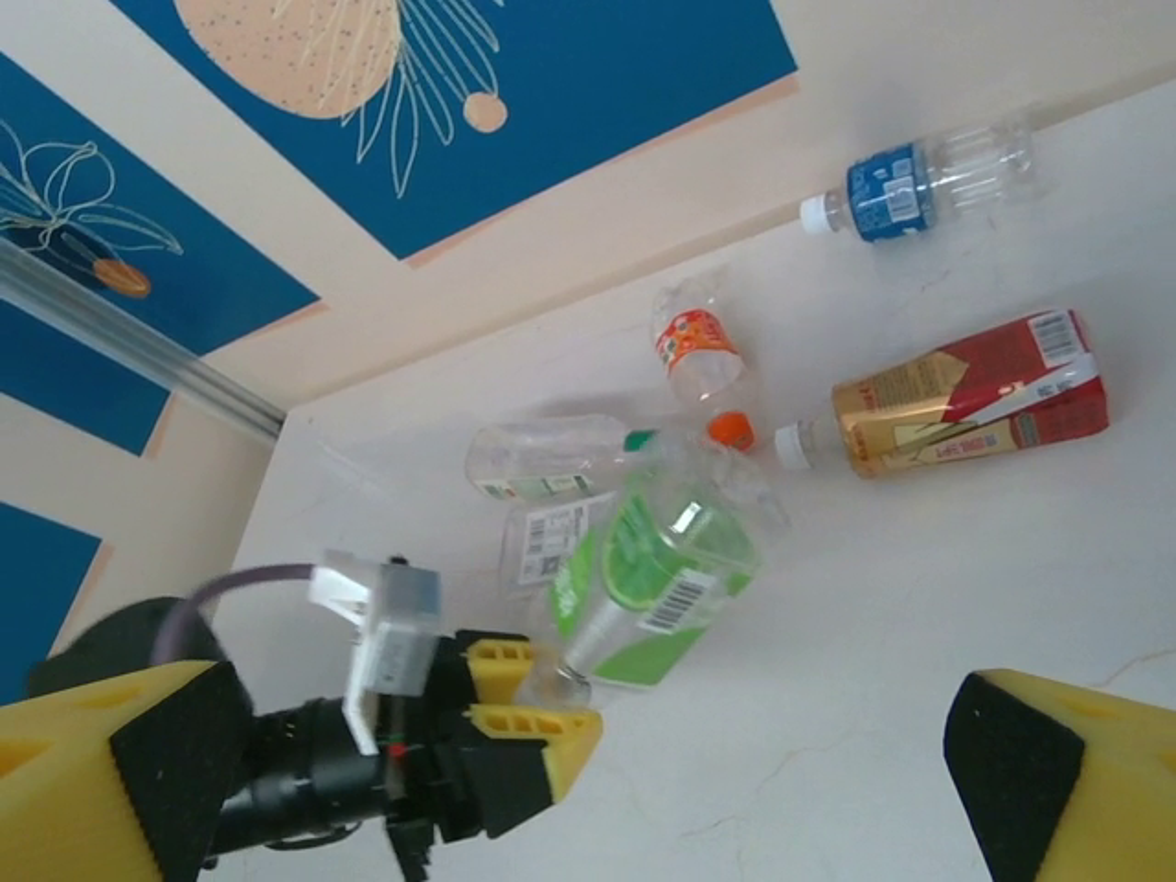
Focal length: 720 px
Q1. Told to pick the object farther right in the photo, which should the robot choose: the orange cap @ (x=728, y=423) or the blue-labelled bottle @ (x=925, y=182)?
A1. The blue-labelled bottle

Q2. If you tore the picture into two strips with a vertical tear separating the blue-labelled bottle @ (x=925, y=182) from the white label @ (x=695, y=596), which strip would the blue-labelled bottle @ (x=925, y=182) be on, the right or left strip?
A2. Right

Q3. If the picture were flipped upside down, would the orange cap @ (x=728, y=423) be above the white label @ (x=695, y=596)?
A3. No

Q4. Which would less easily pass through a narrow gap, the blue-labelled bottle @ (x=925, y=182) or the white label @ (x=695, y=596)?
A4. The blue-labelled bottle

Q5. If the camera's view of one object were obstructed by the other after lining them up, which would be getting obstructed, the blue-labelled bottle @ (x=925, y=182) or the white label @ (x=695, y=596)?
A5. The blue-labelled bottle

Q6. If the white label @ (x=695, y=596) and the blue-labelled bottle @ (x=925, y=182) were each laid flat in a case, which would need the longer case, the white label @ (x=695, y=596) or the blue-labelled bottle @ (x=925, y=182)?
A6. The blue-labelled bottle

